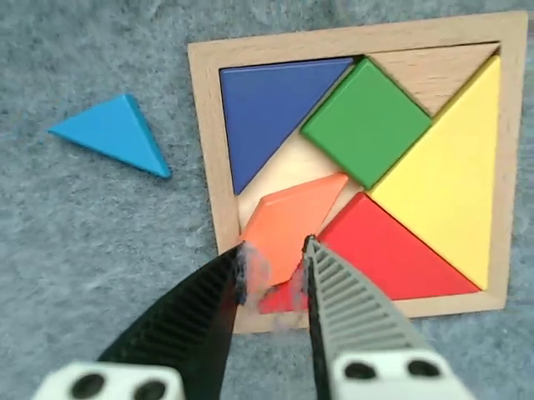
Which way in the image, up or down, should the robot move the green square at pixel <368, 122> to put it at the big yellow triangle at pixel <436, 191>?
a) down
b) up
a)
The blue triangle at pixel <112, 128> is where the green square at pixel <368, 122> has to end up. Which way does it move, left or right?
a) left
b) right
a)
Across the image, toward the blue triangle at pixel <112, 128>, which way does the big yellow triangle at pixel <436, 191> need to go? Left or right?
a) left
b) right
a)
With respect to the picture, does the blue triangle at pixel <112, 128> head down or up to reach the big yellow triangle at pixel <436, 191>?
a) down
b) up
a)
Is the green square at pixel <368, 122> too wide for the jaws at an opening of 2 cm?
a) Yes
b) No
a)
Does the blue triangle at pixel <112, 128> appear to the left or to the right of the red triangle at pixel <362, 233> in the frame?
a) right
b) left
b)
